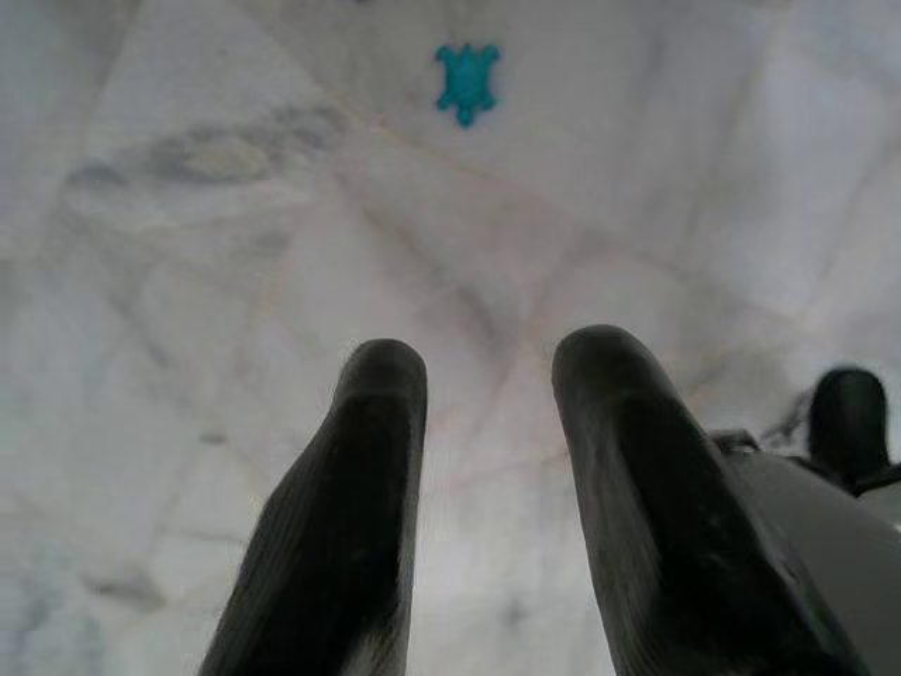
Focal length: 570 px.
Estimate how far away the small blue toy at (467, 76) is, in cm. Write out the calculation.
Actual size ~ 9.0 cm
Opposite edges: (467, 44), (467, 127)
Size in the image = 127 - 44 = 83 px
Distance from the camera = focal length * actual size / size in the image = 570 * 9.0 / 83 = 61.8 cm
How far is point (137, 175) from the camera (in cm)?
71.4
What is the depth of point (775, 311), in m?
0.61
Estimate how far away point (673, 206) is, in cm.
61.6
